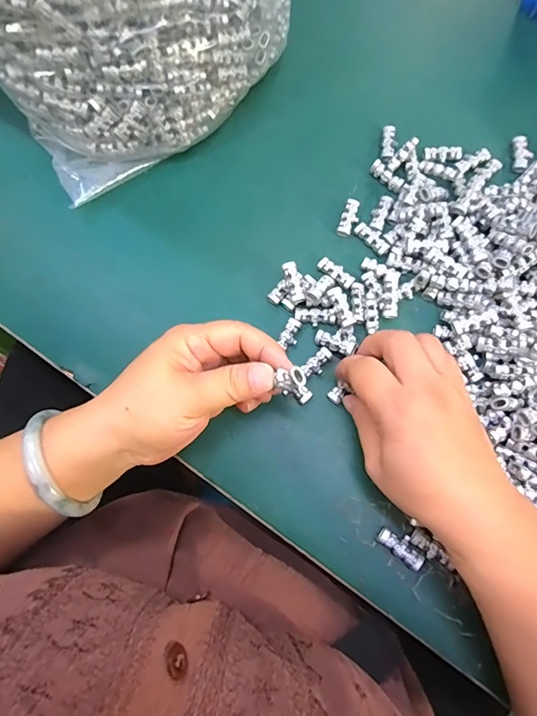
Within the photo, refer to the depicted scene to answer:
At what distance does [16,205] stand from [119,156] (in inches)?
3.58

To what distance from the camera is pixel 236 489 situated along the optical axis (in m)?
0.286

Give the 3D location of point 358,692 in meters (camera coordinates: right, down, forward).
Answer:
(0.042, 0.157, 0.198)

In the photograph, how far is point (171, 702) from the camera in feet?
0.539

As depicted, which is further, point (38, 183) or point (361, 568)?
point (38, 183)

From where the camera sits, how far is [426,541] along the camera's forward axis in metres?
0.267

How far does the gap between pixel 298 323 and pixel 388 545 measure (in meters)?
0.160

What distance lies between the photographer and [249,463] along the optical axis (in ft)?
0.953

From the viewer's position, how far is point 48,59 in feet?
0.910

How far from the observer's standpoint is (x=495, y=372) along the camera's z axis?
0.286 metres

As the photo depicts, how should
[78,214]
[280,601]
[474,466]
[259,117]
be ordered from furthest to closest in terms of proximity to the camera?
[259,117]
[78,214]
[280,601]
[474,466]

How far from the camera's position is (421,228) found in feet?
1.027

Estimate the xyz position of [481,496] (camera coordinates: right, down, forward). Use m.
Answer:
(0.109, 0.071, 0.215)

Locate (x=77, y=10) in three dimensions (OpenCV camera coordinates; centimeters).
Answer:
(-11.4, -20.7, 25.1)

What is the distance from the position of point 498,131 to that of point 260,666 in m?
0.410

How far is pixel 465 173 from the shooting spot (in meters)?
0.336

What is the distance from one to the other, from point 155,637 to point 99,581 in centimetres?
5.0

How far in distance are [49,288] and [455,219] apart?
310mm

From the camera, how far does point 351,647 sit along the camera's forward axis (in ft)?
0.850

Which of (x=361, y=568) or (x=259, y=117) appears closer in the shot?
(x=361, y=568)

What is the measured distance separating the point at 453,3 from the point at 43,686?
56.8cm

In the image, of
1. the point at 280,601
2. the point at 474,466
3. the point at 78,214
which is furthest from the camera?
the point at 78,214

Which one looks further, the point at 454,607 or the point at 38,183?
the point at 38,183
